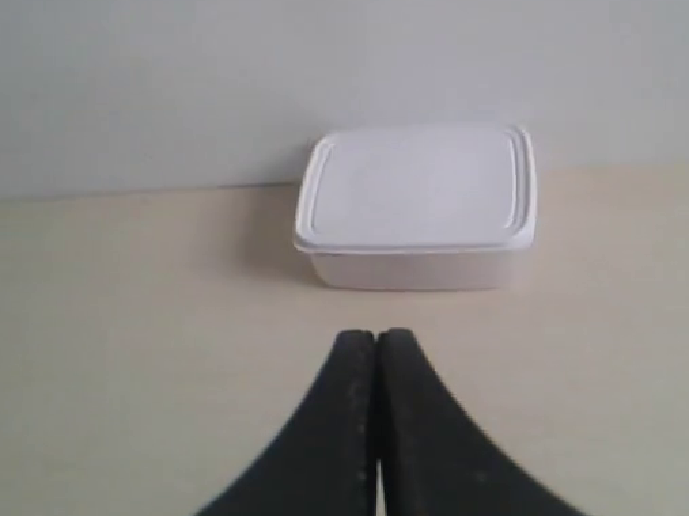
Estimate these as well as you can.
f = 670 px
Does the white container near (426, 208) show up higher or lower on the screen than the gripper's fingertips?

The white container near (426, 208) is higher in the image.

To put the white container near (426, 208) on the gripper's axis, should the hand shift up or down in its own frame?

It's down in the gripper's frame.

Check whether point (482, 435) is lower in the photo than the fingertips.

Yes.

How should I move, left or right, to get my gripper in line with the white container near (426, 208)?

Right, as far as I can tell.

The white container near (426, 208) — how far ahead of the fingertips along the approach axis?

Approx. 0.346 m.

